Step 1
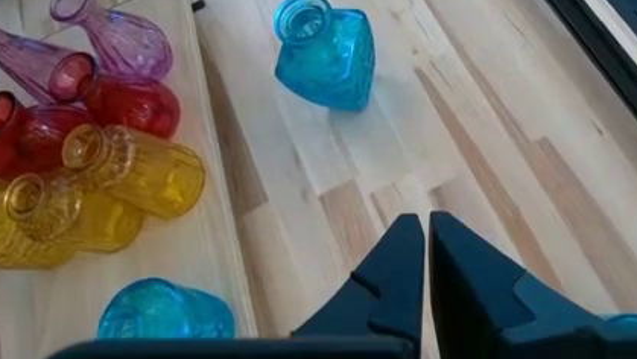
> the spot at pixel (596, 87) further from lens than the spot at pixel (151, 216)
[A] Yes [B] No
B
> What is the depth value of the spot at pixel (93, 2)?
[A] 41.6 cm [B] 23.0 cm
A
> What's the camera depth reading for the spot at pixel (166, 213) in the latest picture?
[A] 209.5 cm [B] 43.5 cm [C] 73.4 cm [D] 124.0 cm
B
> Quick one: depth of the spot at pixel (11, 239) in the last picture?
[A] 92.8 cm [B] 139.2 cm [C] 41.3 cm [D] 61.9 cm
C
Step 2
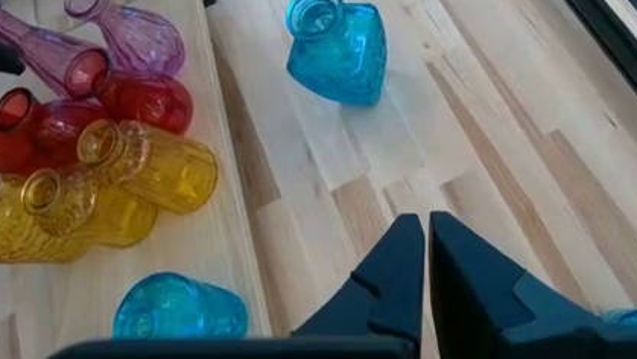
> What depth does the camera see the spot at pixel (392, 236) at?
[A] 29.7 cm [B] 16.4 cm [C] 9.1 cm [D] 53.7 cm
C
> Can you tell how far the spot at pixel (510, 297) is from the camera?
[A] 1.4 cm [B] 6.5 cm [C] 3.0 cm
B
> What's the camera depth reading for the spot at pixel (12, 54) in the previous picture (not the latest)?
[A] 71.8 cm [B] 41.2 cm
B
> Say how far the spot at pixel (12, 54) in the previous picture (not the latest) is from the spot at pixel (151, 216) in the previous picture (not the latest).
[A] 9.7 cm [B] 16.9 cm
B
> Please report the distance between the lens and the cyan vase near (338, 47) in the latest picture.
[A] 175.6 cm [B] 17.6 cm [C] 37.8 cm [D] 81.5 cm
C
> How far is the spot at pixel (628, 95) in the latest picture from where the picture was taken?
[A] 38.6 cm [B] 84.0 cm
A
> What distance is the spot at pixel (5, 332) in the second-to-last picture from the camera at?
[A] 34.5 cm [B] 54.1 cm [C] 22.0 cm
B
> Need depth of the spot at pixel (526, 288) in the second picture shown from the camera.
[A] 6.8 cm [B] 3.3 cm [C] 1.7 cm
A
